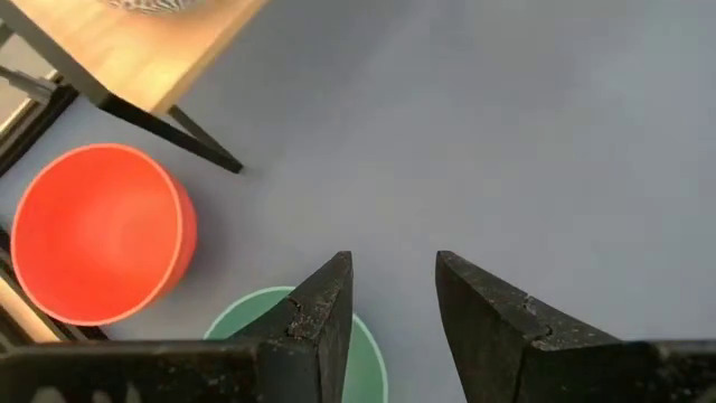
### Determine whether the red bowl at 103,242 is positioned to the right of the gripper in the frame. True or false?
false

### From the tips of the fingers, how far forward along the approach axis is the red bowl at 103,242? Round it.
0.23 m or so.

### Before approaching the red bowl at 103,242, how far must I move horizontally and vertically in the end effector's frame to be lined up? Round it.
Shift 0.27 m to the left and 0.10 m down.

